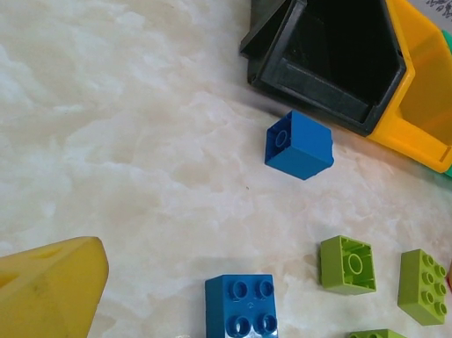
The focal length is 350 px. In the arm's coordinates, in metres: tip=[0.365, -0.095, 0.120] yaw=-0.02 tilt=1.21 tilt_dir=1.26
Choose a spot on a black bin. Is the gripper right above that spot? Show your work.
Black bin: pixel (321, 49)
Where the gripper would land: (138, 312)
Error right in the picture ≈ 0.126 m
Error up in the picture ≈ 0.271 m
Picture right, in the arm's axes = (cos(yaw), sin(yaw)) = (cos(-0.02), sin(-0.02)) = (1.000, -0.020)
Picture up, in the arm's axes = (-sin(yaw), cos(yaw)) = (0.020, 1.000)
Move = error right * picture right + error up * picture up = 0.126 * (1.000, -0.020) + 0.271 * (0.020, 1.000) = (0.131, 0.268) m
Target = tip + move = (0.365, -0.095) + (0.131, 0.268) = (0.496, 0.173) m
Length of the move = sqrt(0.131^2 + 0.268^2) = 0.298 m
Lined up (within 0.02 m)? 0.298 >= 0.02, so no
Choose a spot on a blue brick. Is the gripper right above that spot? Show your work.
Blue brick: pixel (239, 299)
Where the gripper would land: (138, 312)
Error right in the picture ≈ 0.040 m
Error up in the picture ≈ 0.008 m
Picture right, in the arm's axes = (cos(yaw), sin(yaw)) = (cos(-0.02), sin(-0.02)) = (1.000, -0.020)
Picture up, in the arm's axes = (-sin(yaw), cos(yaw)) = (0.020, 1.000)
Move = error right * picture right + error up * picture up = 0.040 * (1.000, -0.020) + 0.008 * (0.020, 1.000) = (0.040, 0.007) m
Target = tip + move = (0.365, -0.095) + (0.040, 0.007) = (0.405, -0.088) m
Length of the move = sqrt(0.040^2 + 0.007^2) = 0.041 m
Lined up (within 0.02 m)? 0.041 >= 0.02, so no
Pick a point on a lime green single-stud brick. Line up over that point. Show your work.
Lime green single-stud brick: pixel (346, 259)
Where the gripper would land: (138, 312)
Error right in the picture ≈ 0.119 m
Error up in the picture ≈ 0.042 m
Picture right, in the arm's axes = (cos(yaw), sin(yaw)) = (cos(-0.02), sin(-0.02)) = (1.000, -0.020)
Picture up, in the arm's axes = (-sin(yaw), cos(yaw)) = (0.020, 1.000)
Move = error right * picture right + error up * picture up = 0.119 * (1.000, -0.020) + 0.042 * (0.020, 1.000) = (0.120, 0.040) m
Target = tip + move = (0.365, -0.095) + (0.120, 0.040) = (0.485, -0.055) m
Length of the move = sqrt(0.120^2 + 0.040^2) = 0.126 m
Lined up before moving (within 0.02 m)? 0.126 >= 0.02, so no
